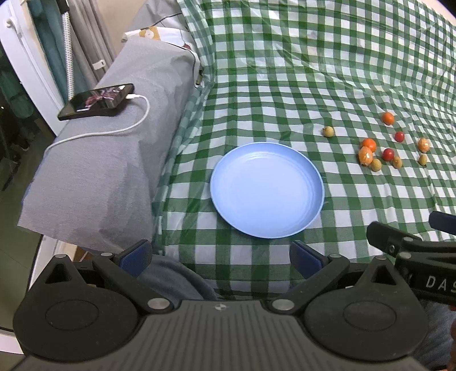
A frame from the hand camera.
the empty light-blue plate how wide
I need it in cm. 20 centimeters
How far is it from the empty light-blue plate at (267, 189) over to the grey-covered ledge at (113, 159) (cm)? 25 centimeters
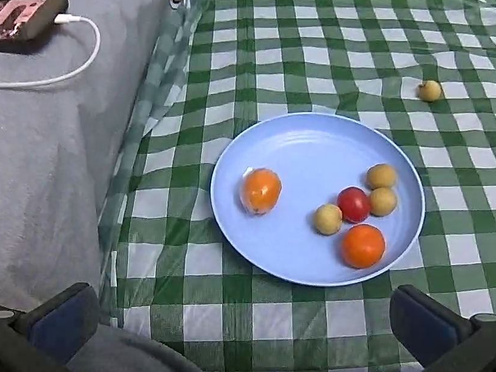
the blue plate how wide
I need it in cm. 20 centimeters
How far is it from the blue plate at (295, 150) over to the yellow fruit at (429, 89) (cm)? 20 centimeters
